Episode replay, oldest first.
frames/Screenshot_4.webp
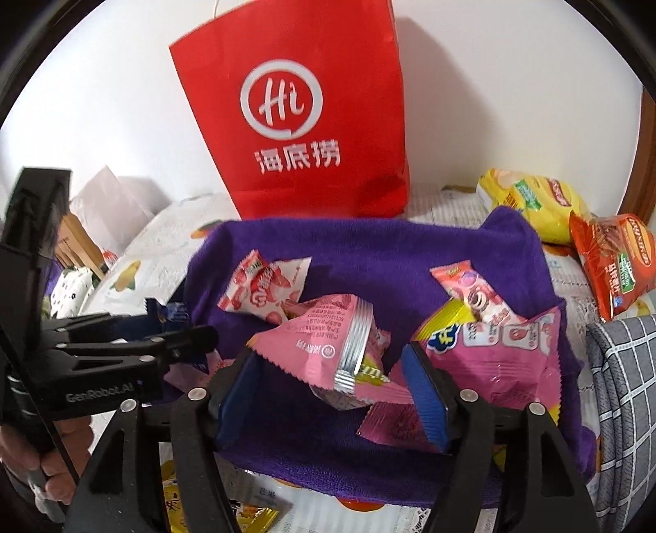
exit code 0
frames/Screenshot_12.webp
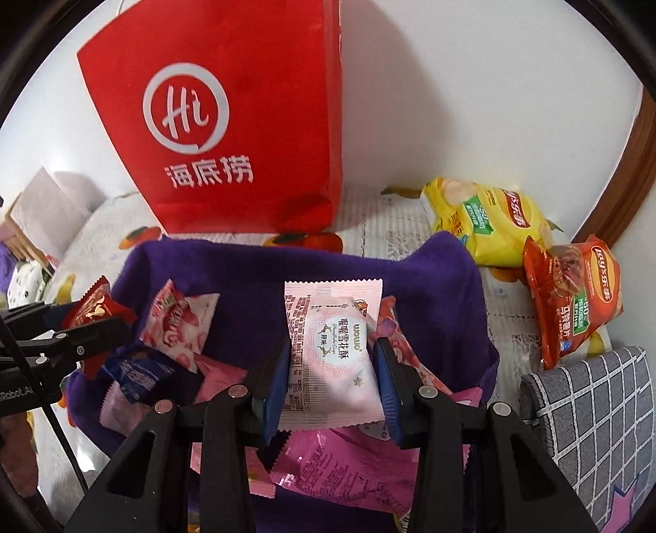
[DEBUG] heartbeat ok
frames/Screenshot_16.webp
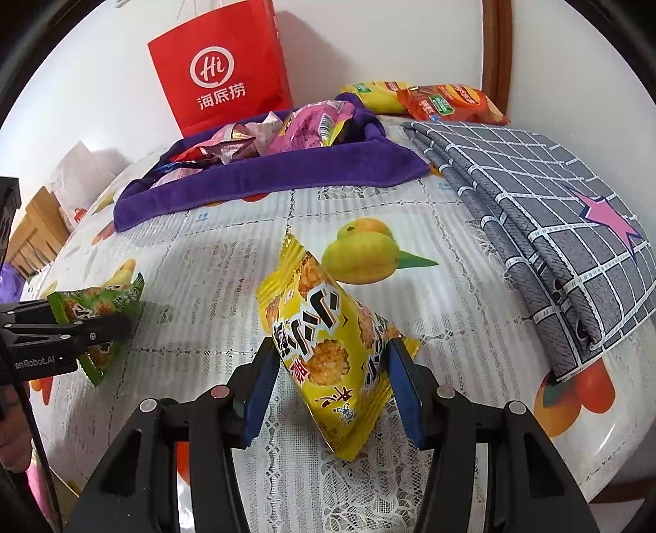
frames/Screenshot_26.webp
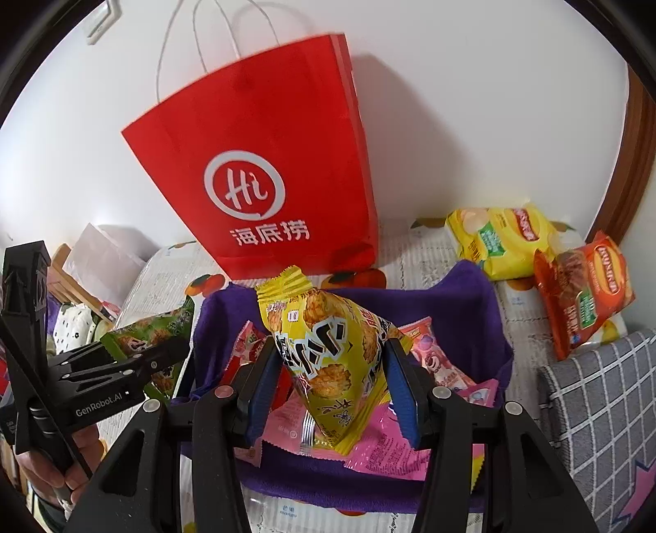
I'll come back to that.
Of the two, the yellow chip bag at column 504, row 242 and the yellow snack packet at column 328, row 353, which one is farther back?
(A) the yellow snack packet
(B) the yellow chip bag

(B)

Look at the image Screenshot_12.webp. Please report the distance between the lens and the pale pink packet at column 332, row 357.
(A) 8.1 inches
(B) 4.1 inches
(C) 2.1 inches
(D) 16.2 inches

(B)

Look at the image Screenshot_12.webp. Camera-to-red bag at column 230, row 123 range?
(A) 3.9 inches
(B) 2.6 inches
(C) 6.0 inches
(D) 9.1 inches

(C)

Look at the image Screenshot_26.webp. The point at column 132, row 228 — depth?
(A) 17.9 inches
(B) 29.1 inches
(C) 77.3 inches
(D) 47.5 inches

(A)

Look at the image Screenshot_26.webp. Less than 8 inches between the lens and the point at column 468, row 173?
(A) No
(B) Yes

(A)

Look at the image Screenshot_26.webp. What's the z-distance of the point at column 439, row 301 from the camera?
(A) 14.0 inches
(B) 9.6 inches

(B)

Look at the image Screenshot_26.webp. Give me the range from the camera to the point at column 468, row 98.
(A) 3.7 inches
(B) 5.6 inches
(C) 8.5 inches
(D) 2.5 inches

(C)

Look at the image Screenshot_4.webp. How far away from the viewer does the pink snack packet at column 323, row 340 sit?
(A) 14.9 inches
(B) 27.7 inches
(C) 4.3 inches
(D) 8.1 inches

(C)

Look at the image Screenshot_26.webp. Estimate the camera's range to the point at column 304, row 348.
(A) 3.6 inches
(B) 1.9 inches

(A)

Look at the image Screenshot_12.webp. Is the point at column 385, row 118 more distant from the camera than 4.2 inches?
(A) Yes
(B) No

(A)

